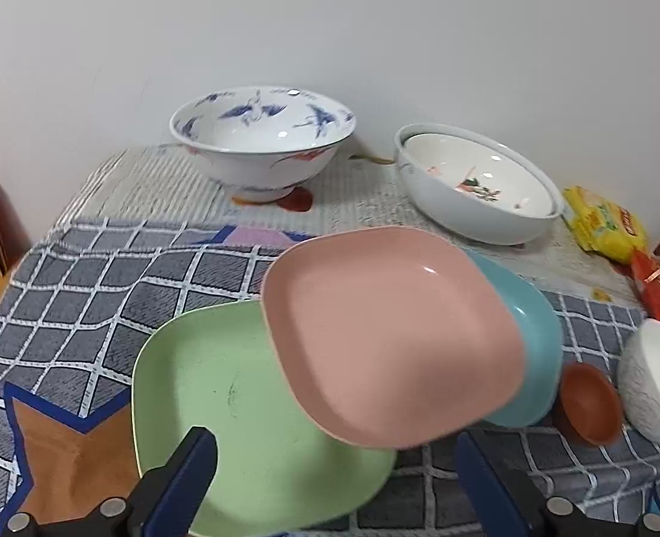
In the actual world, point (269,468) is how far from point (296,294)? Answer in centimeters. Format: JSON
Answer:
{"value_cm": 10.7}
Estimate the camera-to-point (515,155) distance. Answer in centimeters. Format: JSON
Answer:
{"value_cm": 41.6}
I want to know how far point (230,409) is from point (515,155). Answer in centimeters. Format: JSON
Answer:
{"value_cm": 43.6}
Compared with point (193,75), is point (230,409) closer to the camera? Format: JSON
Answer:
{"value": true}
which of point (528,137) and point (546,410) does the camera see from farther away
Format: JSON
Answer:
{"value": "point (528,137)"}
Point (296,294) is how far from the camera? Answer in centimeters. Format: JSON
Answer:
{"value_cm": 22.8}
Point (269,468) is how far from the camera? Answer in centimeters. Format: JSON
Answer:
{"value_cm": 18.2}
